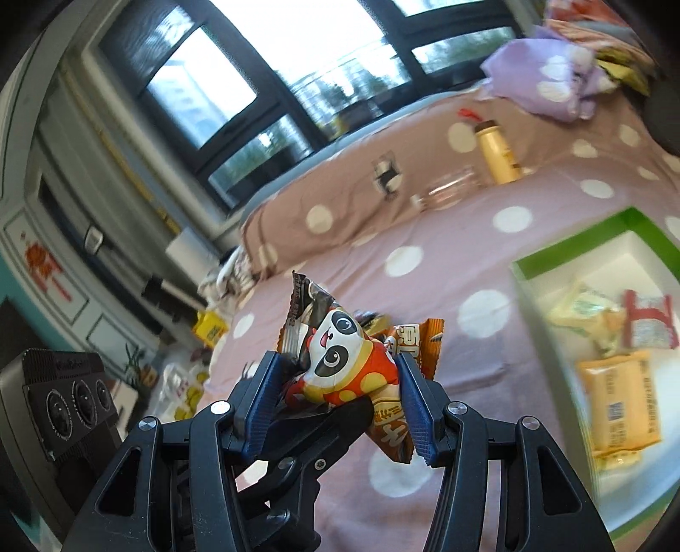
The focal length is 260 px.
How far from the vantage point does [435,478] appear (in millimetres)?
182

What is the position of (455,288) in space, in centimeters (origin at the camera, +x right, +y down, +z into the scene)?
(16.0, -0.3, 33.3)

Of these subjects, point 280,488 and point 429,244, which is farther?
point 429,244

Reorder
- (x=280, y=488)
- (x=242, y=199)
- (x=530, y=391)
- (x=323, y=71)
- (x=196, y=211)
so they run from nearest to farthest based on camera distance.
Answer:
1. (x=280, y=488)
2. (x=530, y=391)
3. (x=323, y=71)
4. (x=196, y=211)
5. (x=242, y=199)

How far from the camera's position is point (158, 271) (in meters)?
1.285

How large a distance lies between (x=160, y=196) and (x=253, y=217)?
0.830 metres

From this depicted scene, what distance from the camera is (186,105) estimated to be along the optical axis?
37.96 inches

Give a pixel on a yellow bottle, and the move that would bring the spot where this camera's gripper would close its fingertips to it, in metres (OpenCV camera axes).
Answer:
(497, 153), offset (0.324, -0.317, 0.279)

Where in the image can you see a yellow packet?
(620,403)

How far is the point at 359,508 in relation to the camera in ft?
0.633

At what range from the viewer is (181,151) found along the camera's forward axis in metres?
1.097

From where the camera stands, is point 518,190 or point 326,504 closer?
point 326,504

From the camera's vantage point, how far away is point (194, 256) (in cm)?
108.7

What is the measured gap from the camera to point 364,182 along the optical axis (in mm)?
572

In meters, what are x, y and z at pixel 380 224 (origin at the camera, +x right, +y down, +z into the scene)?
(0.100, -0.157, 0.608)

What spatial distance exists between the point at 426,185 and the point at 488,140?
178mm

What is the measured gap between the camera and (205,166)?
117.0cm

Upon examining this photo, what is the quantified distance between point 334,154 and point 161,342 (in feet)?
7.974

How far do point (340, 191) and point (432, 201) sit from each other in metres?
0.220
